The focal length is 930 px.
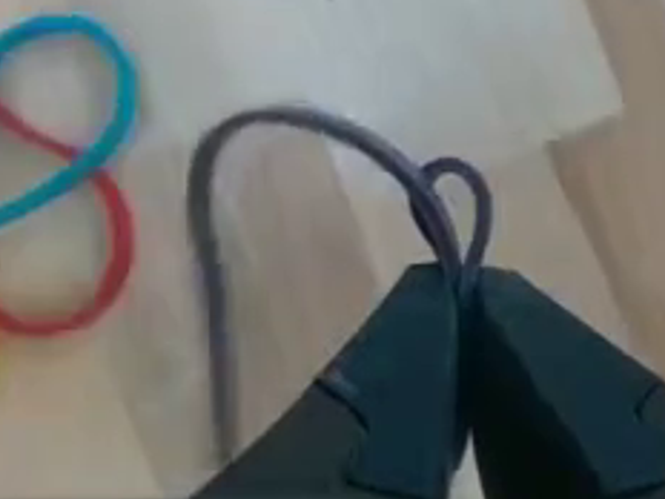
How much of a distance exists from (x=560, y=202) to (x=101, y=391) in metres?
0.076

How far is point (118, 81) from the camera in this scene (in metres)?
0.143

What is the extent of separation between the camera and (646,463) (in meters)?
0.064

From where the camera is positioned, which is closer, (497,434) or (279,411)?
(497,434)

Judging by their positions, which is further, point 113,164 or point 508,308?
point 113,164

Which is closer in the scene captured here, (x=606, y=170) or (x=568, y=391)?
(x=568, y=391)

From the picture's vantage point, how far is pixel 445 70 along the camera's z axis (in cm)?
13.7

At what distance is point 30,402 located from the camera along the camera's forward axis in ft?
0.496

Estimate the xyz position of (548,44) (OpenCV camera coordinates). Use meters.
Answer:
(0.032, -0.030, 0.135)

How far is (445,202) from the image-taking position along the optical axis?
0.139 meters

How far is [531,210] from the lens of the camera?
0.137 metres

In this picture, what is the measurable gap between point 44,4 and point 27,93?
1.4cm

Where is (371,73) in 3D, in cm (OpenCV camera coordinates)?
(0.6, -2.7, 13.9)

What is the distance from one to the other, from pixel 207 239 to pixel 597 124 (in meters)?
0.061

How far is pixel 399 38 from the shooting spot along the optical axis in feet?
0.451

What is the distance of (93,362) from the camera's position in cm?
14.9

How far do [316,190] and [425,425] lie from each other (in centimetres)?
7.6

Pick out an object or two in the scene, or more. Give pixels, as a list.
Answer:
- grey rubber band [265,162]
